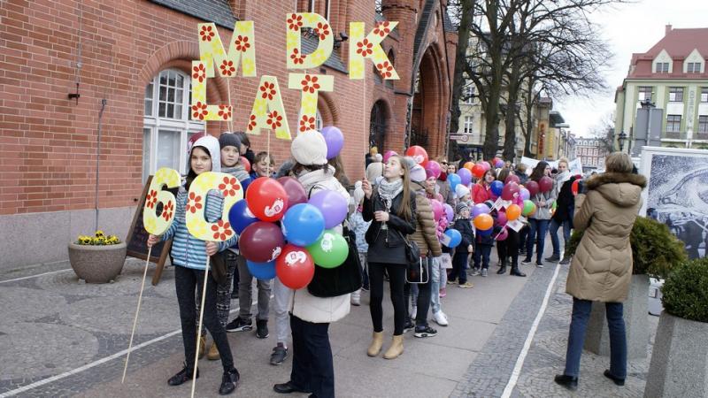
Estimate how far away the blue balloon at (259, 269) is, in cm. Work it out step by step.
Edge pixels: (247, 268), (275, 268)
Actual size ~ 19.6 cm
Apparent size = 275 - 247 = 28 px
Focal length ~ 580 px
Depth = focal length * actual size / apparent size = 580 * 19.6 / 28 = 406.0 cm
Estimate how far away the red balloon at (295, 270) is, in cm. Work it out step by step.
Edge pixels: (294, 245), (294, 290)
Actual size ~ 29.5 cm
Apparent size = 290 - 245 = 45 px
Depth = focal length * actual size / apparent size = 580 * 29.5 / 45 = 380.2 cm
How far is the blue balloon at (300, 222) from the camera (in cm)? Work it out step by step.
Edge pixels: (281, 224), (325, 224)
Actual size ~ 28.6 cm
Apparent size = 325 - 281 = 44 px
Depth = focal length * actual size / apparent size = 580 * 28.6 / 44 = 377.0 cm
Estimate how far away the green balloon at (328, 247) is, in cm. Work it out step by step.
Edge pixels: (314, 264), (344, 237)
Actual size ~ 27.1 cm
Apparent size = sqrt((344 - 314)**2 + (264 - 237)**2) = 40 px
Depth = focal length * actual size / apparent size = 580 * 27.1 / 40 = 392.9 cm
